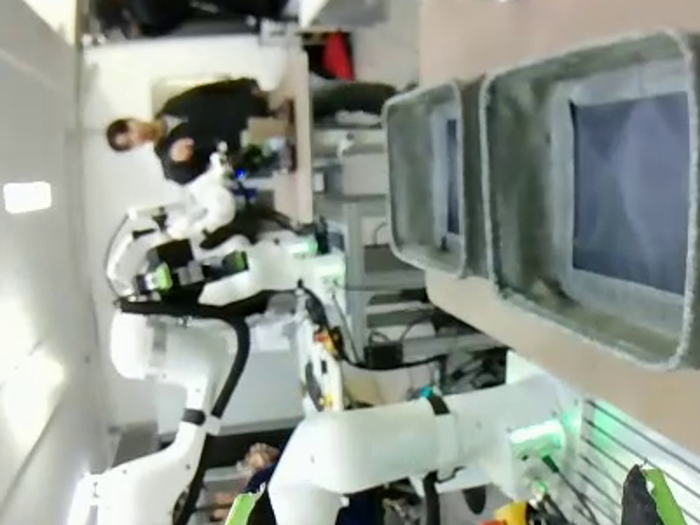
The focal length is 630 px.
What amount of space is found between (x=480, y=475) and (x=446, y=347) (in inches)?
65.45

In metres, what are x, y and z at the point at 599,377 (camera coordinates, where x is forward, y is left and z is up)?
(0.570, -0.237, -0.108)

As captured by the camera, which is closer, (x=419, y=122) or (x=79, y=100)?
(x=419, y=122)

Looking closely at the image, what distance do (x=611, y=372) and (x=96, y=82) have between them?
17.438 ft

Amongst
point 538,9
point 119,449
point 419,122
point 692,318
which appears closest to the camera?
point 692,318

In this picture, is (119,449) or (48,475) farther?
(119,449)

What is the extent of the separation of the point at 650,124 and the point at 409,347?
2.161 meters

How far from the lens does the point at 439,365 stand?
105.68 inches

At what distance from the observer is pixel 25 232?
13.756ft

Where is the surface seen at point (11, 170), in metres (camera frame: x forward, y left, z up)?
(3.987, 2.353, 0.680)

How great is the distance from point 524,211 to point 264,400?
4.879 m

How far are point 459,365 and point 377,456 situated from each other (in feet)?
6.510

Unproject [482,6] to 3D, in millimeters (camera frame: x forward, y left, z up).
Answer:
(762, -161, 331)

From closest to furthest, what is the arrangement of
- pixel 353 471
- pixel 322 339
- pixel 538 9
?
1. pixel 538 9
2. pixel 353 471
3. pixel 322 339

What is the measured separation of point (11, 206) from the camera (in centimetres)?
396.9

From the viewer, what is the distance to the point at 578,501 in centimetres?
83.3

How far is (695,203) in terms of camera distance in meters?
0.330

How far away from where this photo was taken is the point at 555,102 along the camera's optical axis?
0.582 m

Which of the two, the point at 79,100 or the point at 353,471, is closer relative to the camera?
the point at 353,471

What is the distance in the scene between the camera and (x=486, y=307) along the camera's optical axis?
823 millimetres

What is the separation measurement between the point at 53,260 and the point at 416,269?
130.78 inches

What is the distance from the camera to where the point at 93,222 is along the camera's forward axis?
16.938 feet

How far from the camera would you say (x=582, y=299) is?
0.575 metres
